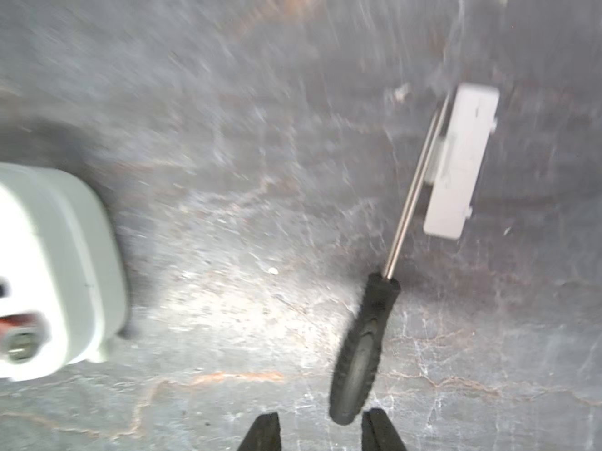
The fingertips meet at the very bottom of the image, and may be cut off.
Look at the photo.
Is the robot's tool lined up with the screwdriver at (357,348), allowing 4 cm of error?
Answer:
yep
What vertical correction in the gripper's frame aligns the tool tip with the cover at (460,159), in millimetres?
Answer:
The up/down move of the end effector in its own frame that lines it up with the cover at (460,159) is 66 mm up.
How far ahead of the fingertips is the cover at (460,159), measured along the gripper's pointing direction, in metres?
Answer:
The forward offset of the cover at (460,159) from the gripper's fingertips along the approach axis is 0.075 m.
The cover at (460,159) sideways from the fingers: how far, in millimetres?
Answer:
Measured left/right from the fingertips, the cover at (460,159) sits 59 mm right.
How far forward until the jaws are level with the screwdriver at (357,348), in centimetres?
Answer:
In the gripper's forward direction, the gap from the tips to the screwdriver at (357,348) measures 5.5 cm.
